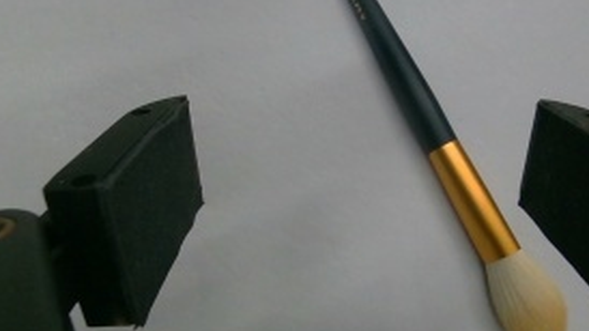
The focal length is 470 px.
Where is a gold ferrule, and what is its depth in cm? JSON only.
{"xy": [476, 209], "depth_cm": 16.9}
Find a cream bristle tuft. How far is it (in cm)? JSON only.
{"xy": [527, 297], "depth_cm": 16.5}
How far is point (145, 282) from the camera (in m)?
0.083
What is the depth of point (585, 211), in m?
0.091
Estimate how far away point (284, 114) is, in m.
0.172
